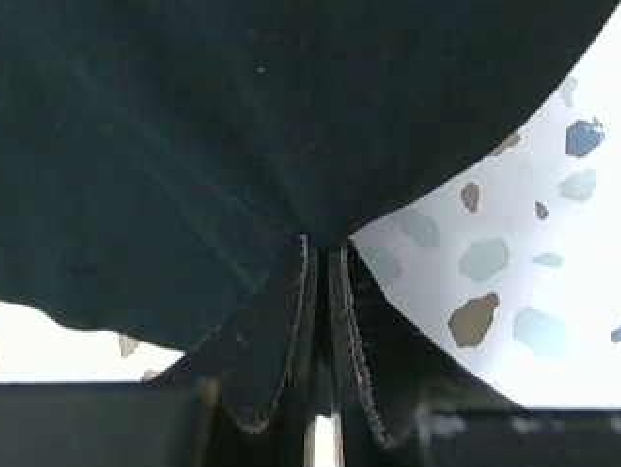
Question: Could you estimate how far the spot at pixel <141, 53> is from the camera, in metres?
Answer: It's about 0.213 m away.

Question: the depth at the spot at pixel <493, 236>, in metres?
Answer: It's 0.220 m away.

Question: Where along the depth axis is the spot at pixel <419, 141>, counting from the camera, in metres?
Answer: 0.206 m from the camera.

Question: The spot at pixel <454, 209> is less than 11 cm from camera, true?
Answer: Nope

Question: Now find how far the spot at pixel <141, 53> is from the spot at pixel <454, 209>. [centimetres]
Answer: My estimate is 10.0 cm.

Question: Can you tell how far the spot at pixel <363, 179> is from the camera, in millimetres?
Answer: That's 211 mm.

